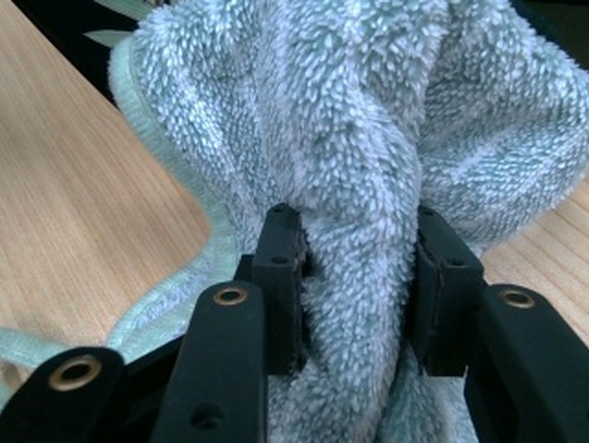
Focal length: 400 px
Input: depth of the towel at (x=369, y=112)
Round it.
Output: 8 cm.
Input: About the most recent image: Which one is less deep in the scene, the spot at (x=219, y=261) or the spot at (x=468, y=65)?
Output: The spot at (x=468, y=65).
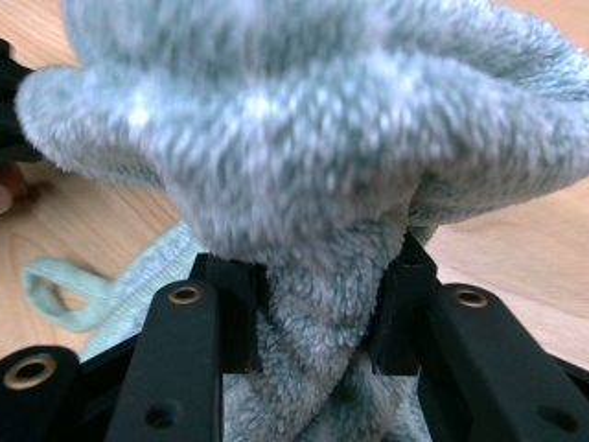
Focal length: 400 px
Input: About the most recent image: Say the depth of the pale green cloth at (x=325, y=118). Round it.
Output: 5 cm.
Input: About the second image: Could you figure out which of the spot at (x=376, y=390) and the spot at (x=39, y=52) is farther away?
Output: The spot at (x=39, y=52).
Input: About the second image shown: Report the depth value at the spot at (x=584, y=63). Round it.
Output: 7 cm.
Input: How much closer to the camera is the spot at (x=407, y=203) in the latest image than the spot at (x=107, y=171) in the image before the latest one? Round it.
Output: 9 cm.
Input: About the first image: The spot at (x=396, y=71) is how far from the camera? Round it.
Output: 8 cm.
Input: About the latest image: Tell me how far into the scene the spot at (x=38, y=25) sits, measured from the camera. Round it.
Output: 28 cm.
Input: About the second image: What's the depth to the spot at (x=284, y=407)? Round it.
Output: 8 cm.
